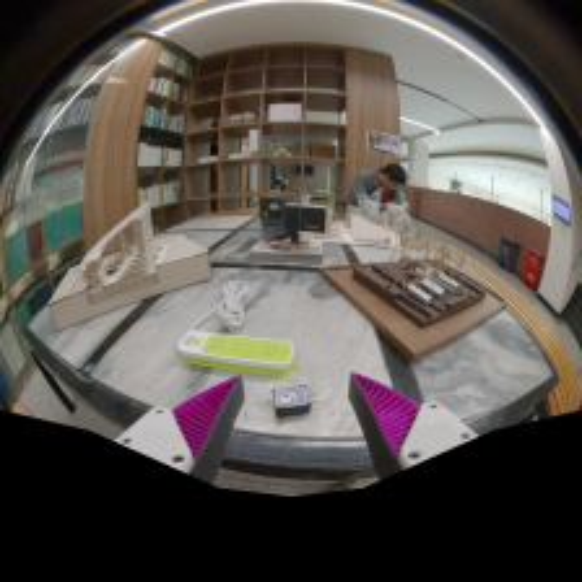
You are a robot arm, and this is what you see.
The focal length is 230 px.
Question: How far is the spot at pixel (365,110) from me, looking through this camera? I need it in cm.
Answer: Approximately 203.9 cm.

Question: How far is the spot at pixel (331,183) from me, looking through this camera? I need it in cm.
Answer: Approximately 578.1 cm.

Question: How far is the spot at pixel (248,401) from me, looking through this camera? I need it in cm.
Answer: Approximately 29.6 cm.

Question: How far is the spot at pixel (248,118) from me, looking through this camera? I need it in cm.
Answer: Approximately 233.5 cm.

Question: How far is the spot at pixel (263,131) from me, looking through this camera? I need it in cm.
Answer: Approximately 259.1 cm.

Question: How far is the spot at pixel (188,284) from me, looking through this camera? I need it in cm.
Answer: Approximately 62.2 cm.

